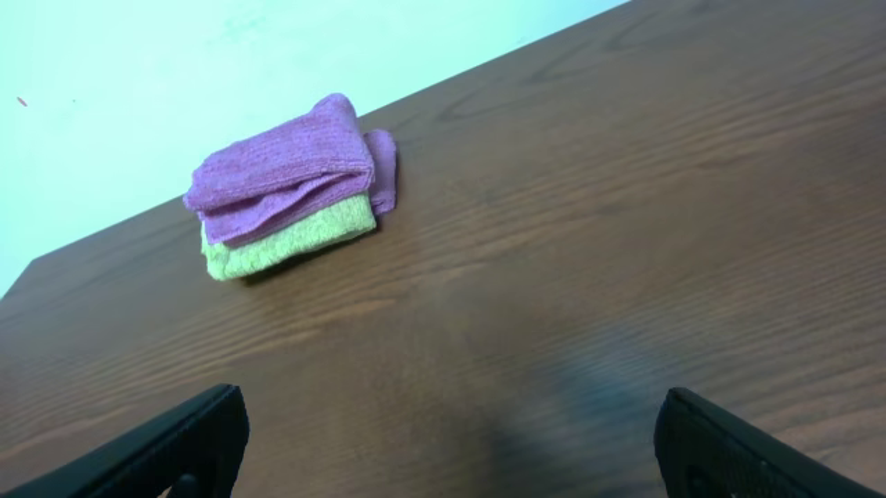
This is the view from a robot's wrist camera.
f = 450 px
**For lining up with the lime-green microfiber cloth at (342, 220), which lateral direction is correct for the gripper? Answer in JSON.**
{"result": "left"}

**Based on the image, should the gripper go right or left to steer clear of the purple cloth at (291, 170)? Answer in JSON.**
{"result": "right"}

